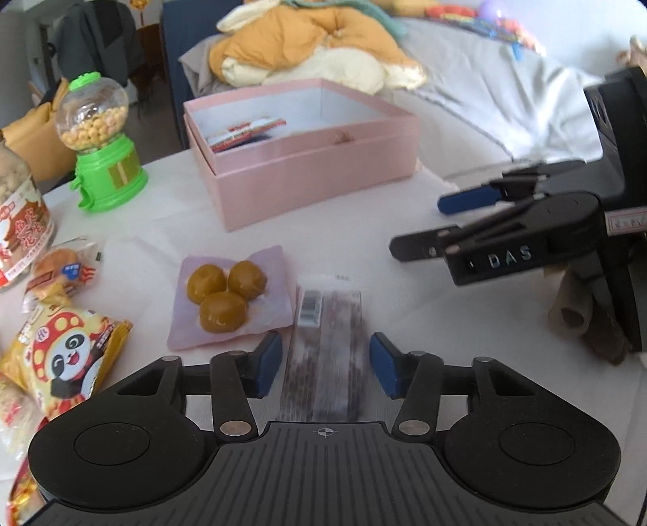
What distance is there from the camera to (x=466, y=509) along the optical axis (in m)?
0.036

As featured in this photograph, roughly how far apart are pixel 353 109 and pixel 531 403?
365 mm

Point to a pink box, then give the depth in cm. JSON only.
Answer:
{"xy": [316, 181], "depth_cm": 24.3}

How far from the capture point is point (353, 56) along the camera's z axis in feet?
2.277

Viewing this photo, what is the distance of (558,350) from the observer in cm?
15.7

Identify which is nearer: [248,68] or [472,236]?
[472,236]

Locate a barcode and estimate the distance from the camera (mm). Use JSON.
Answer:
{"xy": [310, 309], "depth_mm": 173}

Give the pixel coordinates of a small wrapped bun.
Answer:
(57, 273)

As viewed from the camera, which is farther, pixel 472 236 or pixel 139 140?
pixel 139 140

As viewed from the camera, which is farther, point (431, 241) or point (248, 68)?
point (248, 68)

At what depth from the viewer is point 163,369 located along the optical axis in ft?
0.264

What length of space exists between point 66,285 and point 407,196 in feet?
0.991

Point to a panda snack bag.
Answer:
(69, 356)

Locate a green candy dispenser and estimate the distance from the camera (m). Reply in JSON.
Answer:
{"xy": [102, 141], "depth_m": 0.224}

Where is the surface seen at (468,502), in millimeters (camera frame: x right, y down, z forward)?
(26, 42, 37)

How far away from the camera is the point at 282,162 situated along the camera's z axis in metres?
0.215

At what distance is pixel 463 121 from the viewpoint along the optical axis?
674 millimetres

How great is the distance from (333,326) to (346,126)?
6.22 inches

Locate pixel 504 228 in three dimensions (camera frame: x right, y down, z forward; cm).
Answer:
(8.8, -1.9, 12.8)

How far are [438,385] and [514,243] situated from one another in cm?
7.8

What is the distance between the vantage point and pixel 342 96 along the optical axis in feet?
1.136

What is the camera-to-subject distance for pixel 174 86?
1.168m
